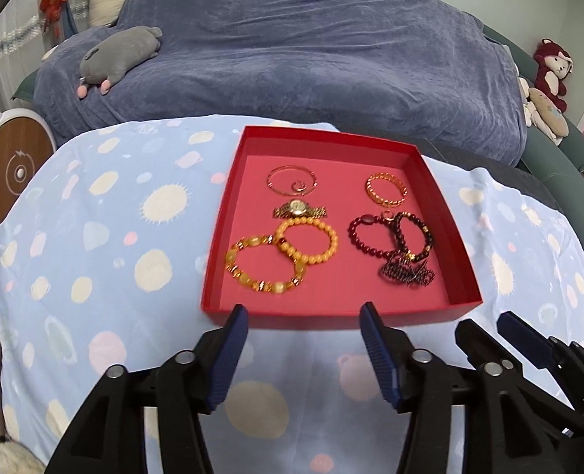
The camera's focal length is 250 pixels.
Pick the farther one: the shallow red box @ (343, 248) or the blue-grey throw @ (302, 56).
The blue-grey throw

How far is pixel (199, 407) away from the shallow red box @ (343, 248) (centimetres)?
22.2 centimetres

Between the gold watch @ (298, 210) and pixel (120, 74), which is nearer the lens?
The gold watch @ (298, 210)

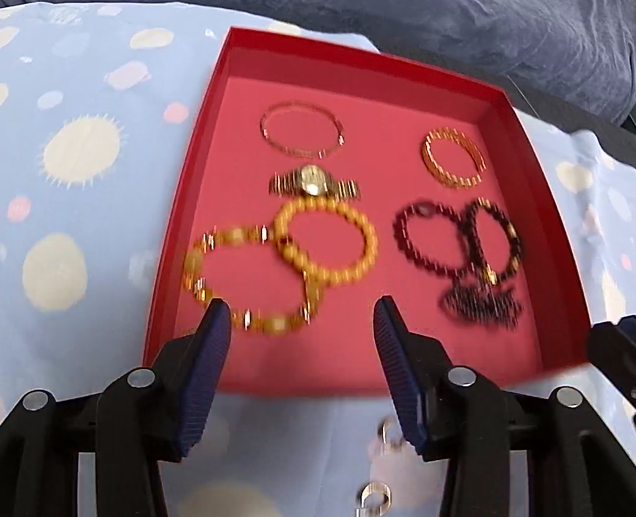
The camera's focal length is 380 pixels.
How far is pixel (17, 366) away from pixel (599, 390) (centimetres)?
38.3 centimetres

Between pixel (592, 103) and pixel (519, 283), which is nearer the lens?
Pixel (519, 283)

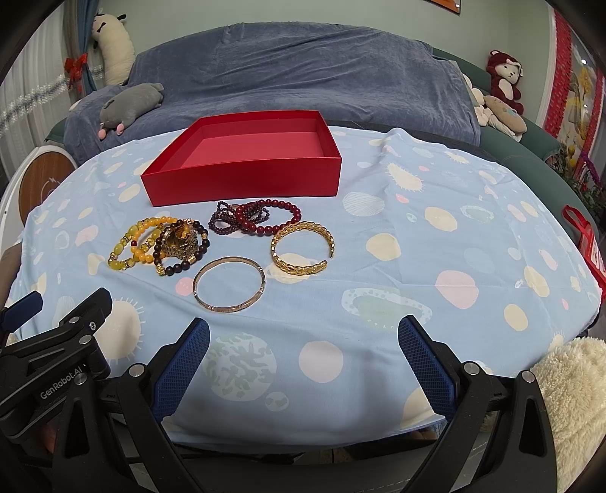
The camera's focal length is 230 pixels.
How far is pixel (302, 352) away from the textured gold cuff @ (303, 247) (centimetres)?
9.9 centimetres

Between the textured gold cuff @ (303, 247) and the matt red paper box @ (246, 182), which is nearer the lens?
The textured gold cuff

